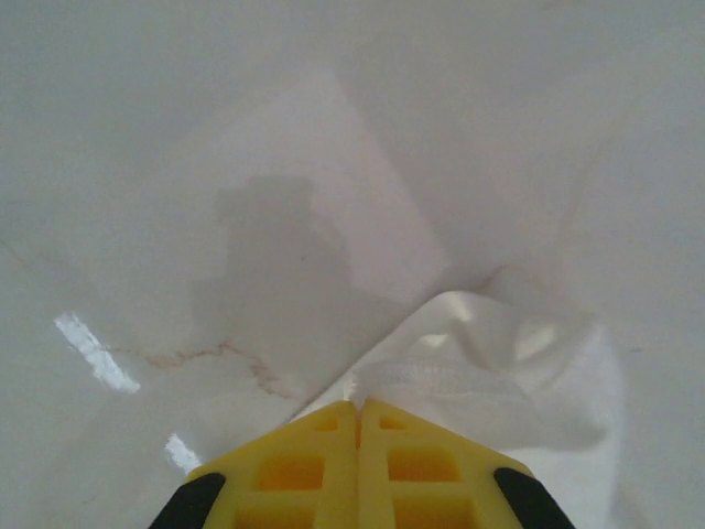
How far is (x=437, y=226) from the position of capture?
151 mm

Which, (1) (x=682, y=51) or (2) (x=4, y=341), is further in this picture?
(1) (x=682, y=51)

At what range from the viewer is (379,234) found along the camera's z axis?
14.8 centimetres

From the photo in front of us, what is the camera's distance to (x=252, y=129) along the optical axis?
13.6 centimetres

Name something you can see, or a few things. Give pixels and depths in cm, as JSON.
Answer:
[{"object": "t-shirt", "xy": [485, 376], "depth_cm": 14.8}]

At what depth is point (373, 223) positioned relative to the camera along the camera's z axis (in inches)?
5.79

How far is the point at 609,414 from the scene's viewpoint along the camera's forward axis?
168mm

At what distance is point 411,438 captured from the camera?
74mm

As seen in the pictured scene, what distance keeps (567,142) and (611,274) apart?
0.05 m

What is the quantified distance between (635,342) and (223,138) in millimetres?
174

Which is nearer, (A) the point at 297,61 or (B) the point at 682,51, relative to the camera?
(A) the point at 297,61

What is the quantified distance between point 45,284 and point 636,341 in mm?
213

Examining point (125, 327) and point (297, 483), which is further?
point (125, 327)

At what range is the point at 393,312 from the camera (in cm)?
15.2

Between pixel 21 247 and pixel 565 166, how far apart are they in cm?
18.2

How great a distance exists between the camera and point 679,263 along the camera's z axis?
17.3cm

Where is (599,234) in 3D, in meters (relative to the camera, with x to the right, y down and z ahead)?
(0.094, -0.011, 0.164)

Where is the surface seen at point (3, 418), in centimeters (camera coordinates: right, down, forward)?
(-10.7, 4.7, 13.2)
